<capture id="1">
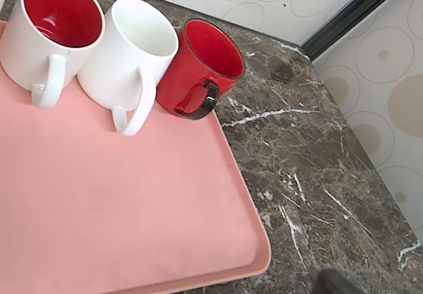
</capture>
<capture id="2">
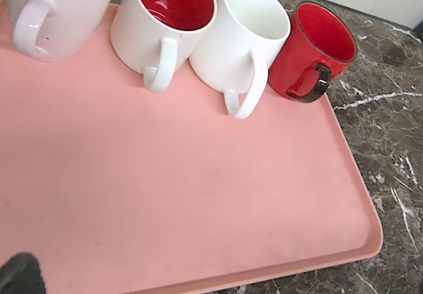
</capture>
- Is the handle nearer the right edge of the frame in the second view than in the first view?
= yes
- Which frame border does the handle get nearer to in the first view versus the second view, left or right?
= left
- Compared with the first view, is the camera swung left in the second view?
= yes
